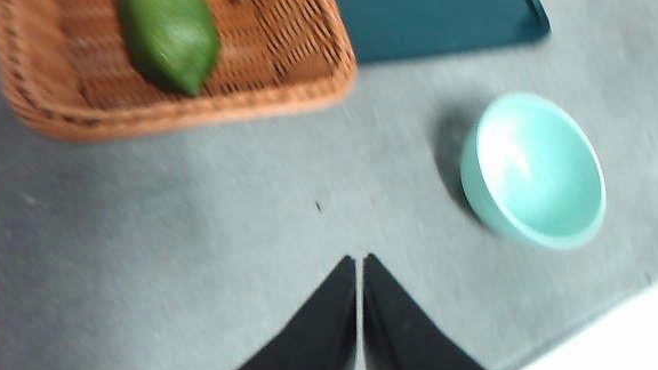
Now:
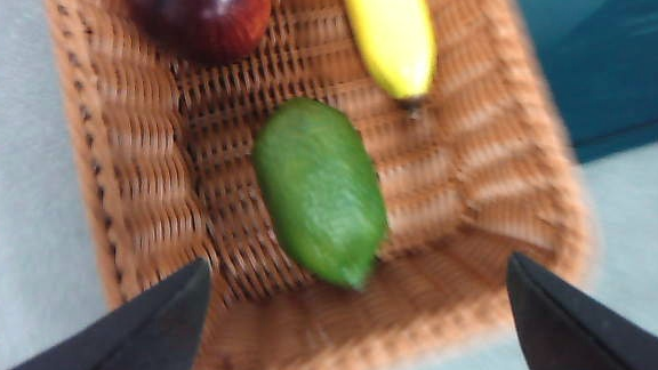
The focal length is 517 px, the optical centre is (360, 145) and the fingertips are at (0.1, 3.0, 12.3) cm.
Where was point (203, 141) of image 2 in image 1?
out of view
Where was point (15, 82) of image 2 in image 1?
out of view
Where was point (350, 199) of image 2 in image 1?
[191, 19]
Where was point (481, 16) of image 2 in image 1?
out of view
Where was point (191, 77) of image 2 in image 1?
out of view
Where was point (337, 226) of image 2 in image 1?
[181, 34]
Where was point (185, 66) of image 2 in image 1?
out of view
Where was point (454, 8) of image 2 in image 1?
out of view
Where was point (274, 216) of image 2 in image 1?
[132, 28]
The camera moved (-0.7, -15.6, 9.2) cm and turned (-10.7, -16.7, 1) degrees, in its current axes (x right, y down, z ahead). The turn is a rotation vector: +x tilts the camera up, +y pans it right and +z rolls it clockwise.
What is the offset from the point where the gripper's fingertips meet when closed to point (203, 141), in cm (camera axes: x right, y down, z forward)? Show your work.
Same point in image 1: out of view, so can't triangulate
Estimated depth ≈ 26.4 cm
Right of the camera = (x − centre x) × depth / focal length = (203 − 360) × 26.4 / 517 = -8.0 cm
Down from the camera = (y − centre y) × depth / focal length = (141 − 145) × 26.4 / 517 = -0.2 cm
From the fingertips = (right, down, depth) − fingertips = (-8.0, -0.2, 26.4) − (0.1, 3.0, 12.3) = (-8.1, -3.2, 14.1) cm
Is that point where the fingertips would close? no
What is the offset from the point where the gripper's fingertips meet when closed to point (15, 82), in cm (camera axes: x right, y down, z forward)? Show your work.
Same point in image 1: out of view, so can't triangulate
Estimated depth ≈ 27.1 cm
Right of the camera ≈ -17.9 cm
Down from the camera ≈ -3.3 cm
From the fingertips = (right, down, depth) − fingertips = (-17.9, -3.3, 27.1) − (0.1, 3.0, 12.3) = (-18.0, -6.3, 14.8) cm
Is that point where the fingertips would close? no
